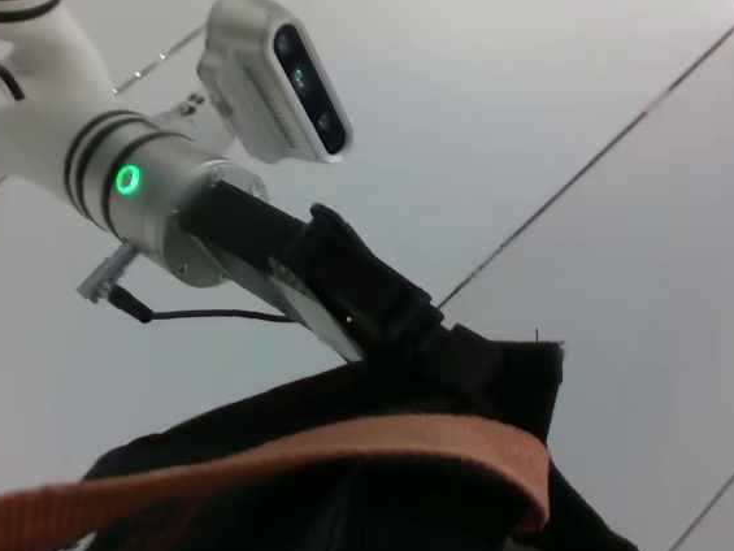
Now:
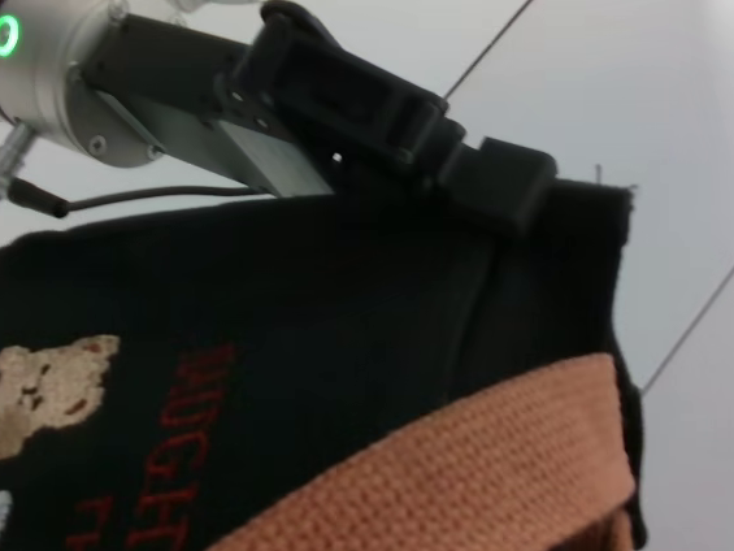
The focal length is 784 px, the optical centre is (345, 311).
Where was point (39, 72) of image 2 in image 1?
[149, 212]
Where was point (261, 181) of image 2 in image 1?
[298, 317]
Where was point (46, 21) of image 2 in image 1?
[160, 177]
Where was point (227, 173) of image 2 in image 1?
[274, 304]
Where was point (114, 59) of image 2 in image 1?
[205, 211]
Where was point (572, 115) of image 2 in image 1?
[624, 282]
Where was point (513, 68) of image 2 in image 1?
[575, 232]
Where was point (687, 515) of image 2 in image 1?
out of view
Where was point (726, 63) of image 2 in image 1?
out of view
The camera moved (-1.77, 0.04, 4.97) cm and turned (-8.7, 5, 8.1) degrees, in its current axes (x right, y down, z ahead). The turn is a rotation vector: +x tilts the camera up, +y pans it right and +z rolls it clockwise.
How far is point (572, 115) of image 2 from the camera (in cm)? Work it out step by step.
Same point in image 1: (624, 282)
Lens distortion: small
With the camera's turn undone = (624, 282) rotated by (8.7, -5, -8.1) degrees = (539, 130)
Parallax in x = 539 - 572 = -33 px
Pixels from centre = 539 - 345 = 194 px
Depth = (focal length * move right - pixels from centre * move ahead) / parallax = (784 * (-1.77) - 194 * 4.97) / (-33) = (-1387.68 - 964.18) / (-33) = -2351.86 / (-33) = 71.3 cm
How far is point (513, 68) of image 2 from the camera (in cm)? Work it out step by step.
Same point in image 1: (575, 232)
Lens distortion: small
With the camera's turn undone = (575, 232) rotated by (8.7, -5, -8.1) degrees = (486, 85)
Parallax in x = 486 - 513 = -27 px
Pixels from centre = 486 - 345 = 141 px
Depth = (focal length * move right - pixels from centre * move ahead) / parallax = (784 * (-1.77) - 141 * 4.97) / (-27) = (-1387.68 - 700.77) / (-27) = -2088.45 / (-27) = 77.3 cm
